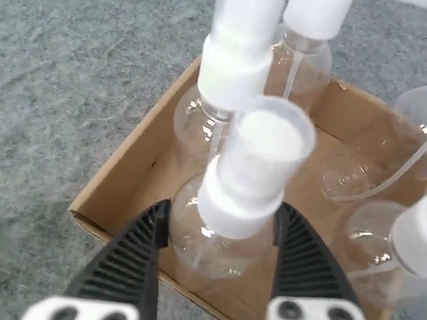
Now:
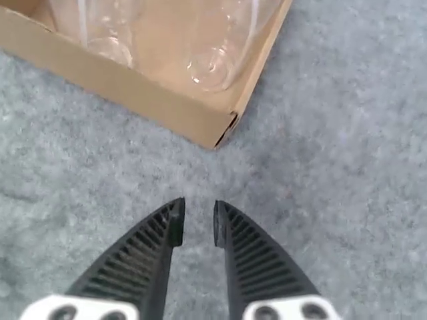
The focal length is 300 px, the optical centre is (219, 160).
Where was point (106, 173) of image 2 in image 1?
out of view
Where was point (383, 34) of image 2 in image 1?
out of view
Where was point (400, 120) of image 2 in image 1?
out of view
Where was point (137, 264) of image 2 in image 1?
on the gripper
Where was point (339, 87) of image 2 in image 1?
out of view
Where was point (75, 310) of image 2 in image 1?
on the gripper
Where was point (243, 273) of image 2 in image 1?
on the gripper
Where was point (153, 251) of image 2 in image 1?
on the gripper
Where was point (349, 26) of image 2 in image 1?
out of view
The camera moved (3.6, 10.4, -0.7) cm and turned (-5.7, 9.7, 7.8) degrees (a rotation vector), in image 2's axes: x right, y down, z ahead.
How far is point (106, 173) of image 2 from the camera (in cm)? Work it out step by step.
Same point in image 1: out of view, so can't triangulate
Depth by eye ≈ 17.6 cm
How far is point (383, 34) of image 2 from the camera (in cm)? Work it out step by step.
Same point in image 1: out of view, so can't triangulate
Depth by eye ≈ 25.6 cm
